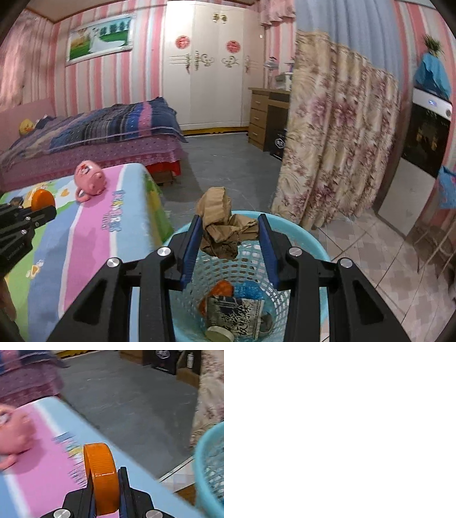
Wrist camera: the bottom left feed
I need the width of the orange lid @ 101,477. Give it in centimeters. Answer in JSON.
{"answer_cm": 1.2}
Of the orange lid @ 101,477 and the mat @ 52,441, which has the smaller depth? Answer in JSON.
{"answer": "orange lid"}
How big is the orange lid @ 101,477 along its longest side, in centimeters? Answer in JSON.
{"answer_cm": 3.5}
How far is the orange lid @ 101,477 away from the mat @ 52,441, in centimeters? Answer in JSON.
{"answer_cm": 26.0}
